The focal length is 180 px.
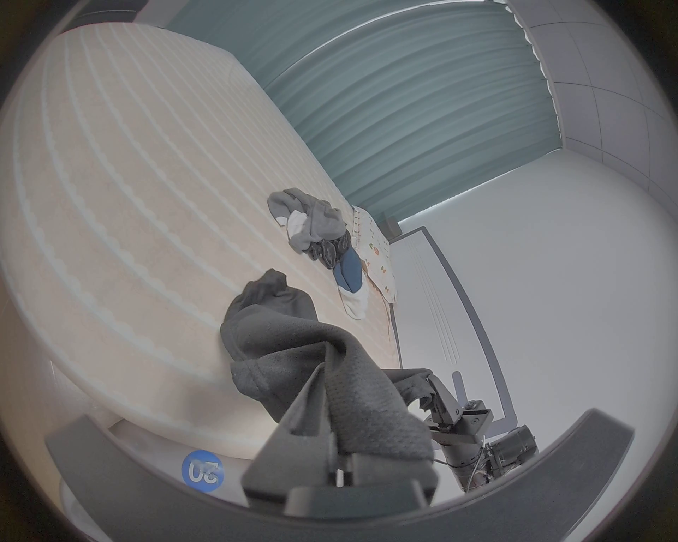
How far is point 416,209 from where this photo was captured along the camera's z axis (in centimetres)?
169.3

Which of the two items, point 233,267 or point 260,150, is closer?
point 233,267

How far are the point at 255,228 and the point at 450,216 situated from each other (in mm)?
1545

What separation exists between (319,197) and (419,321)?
0.827 meters

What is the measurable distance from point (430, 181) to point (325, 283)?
155.3 cm

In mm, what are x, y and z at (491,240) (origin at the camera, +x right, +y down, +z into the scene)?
(1007, -199, 971)

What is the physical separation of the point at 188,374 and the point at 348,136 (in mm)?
1687

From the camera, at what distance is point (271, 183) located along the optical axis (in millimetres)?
527

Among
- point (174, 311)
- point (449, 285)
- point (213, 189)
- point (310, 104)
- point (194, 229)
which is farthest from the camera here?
point (310, 104)

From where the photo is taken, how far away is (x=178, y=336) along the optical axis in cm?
18.5

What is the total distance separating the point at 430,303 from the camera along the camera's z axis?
943mm

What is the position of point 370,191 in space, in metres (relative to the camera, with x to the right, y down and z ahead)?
(0.302, -0.744, 1.620)

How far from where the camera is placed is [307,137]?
51.46 inches

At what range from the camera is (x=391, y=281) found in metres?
1.057

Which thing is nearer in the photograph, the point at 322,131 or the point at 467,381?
the point at 467,381

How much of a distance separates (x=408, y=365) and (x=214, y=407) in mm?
830

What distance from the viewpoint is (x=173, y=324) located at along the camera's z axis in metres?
0.186

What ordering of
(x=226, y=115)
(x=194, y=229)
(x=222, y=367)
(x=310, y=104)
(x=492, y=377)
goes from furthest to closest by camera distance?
(x=310, y=104), (x=492, y=377), (x=226, y=115), (x=194, y=229), (x=222, y=367)

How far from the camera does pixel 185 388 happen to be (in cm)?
16.2

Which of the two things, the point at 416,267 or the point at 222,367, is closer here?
the point at 222,367

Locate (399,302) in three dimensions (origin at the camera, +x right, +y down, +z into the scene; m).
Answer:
(0.373, 0.196, 1.076)

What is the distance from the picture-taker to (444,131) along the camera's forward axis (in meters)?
1.164

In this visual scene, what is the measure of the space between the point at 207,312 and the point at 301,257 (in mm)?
310
